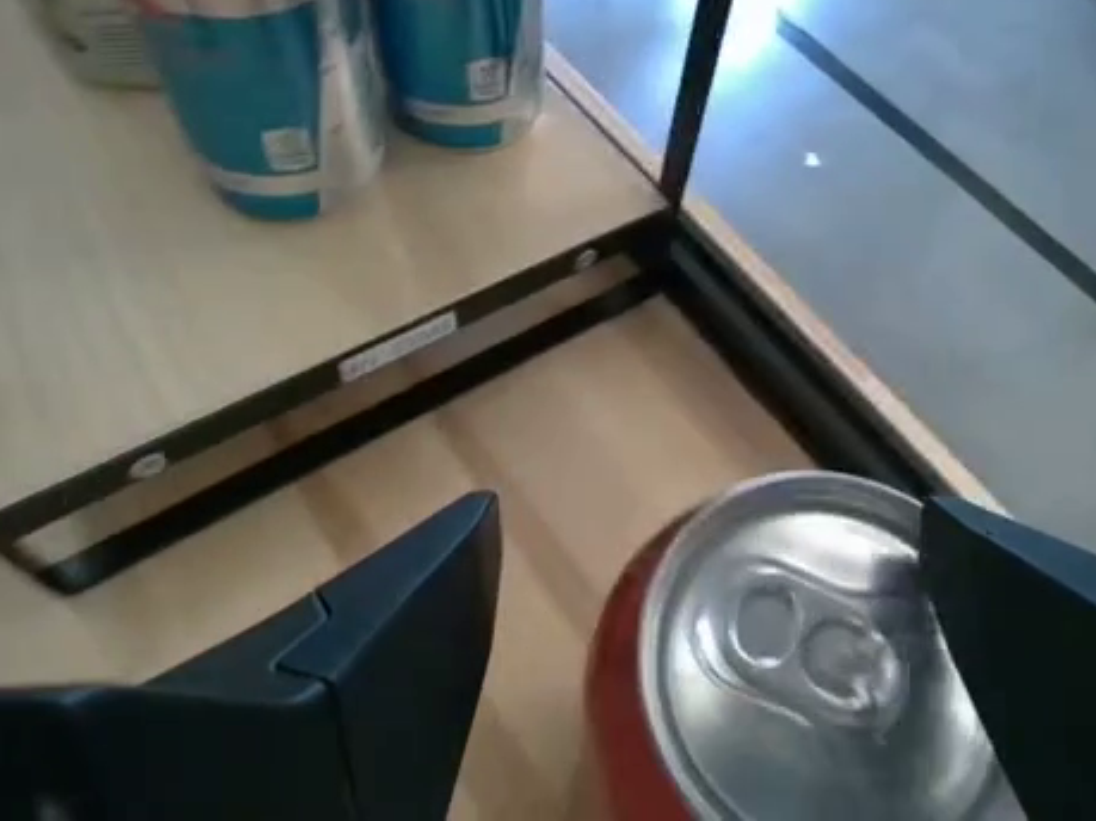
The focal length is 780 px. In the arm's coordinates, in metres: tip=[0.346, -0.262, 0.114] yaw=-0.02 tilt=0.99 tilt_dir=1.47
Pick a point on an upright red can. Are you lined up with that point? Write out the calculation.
Upright red can: at (798, 643)
Where the gripper would land if it went straight down: (723, 548)
Offset right in the image ≈ 0.011 m
Offset up in the image ≈ -0.012 m
Image right, in the arm's axes = (cos(yaw), sin(yaw)) = (cos(-0.02), sin(-0.02)) = (1.000, -0.020)
Image up, in the arm's axes = (-sin(yaw), cos(yaw)) = (0.020, 1.000)
Move = offset right × image right + offset up × image up = 0.011 × (1.000, -0.020) + (-0.012) × (0.020, 1.000) = (0.011, -0.012) m
New position = tip + move = (0.346, -0.262) + (0.011, -0.012) = (0.357, -0.274) m
Distance to move = √(0.011² + (-0.012)²) = 0.016 m
Lined up (within 0.02 m)? 0.016 < 0.02, so yes
